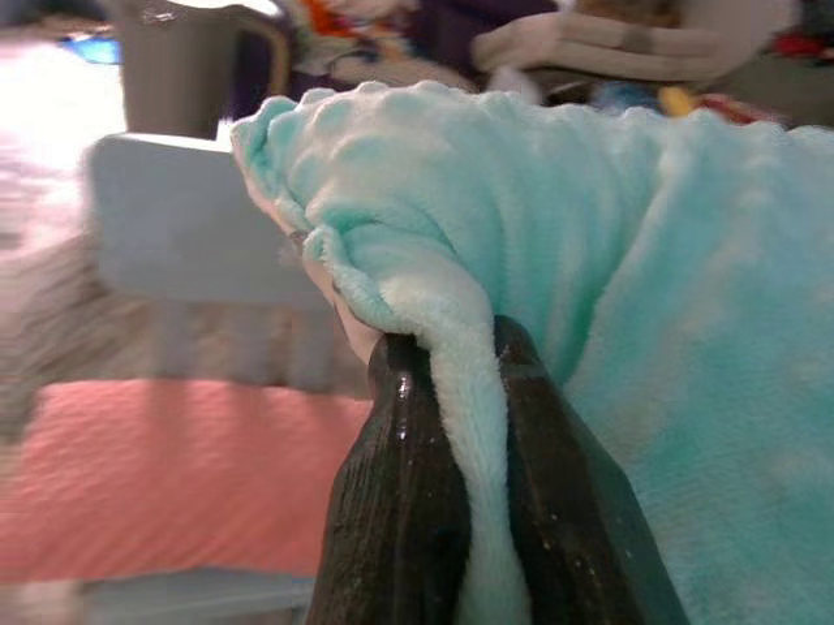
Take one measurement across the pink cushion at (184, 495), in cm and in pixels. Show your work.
Physical span ≈ 22.2 cm
Endpoints: (181, 382), (186, 568)
Span in pixels = √((186 − 181)² + (568 − 382)²) = 186 px
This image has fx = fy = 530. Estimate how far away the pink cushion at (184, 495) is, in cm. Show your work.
Depth = focal length × physical span / span in pixels = 530 × 22.2 / 186 = 63.3 cm
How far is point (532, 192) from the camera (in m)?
0.118
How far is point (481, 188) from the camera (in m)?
0.113
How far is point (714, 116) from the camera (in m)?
0.142
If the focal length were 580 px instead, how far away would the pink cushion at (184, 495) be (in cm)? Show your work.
Depth = focal length × physical span / span in pixels = 580 × 22.2 / 186 = 69.2 cm
